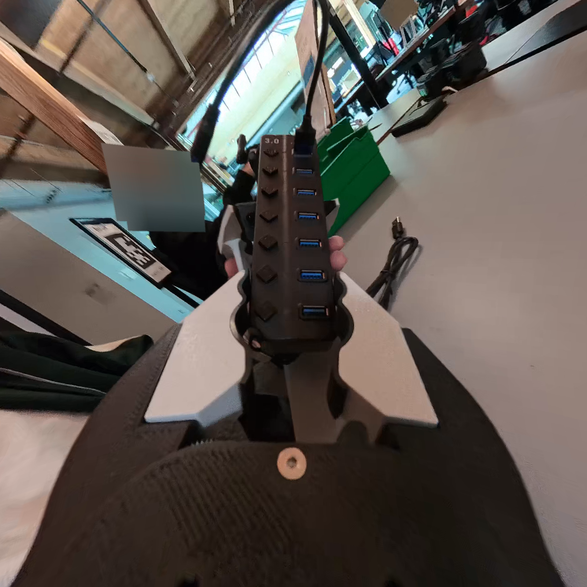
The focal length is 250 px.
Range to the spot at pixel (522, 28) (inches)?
19.1 inches
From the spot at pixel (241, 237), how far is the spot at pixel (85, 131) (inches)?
80.9 inches
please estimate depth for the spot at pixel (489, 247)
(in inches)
8.4 inches
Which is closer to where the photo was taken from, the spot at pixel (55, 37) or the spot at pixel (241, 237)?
the spot at pixel (241, 237)
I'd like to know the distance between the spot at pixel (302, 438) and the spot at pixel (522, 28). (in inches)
32.8 inches
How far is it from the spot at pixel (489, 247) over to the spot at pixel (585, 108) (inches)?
7.0 inches
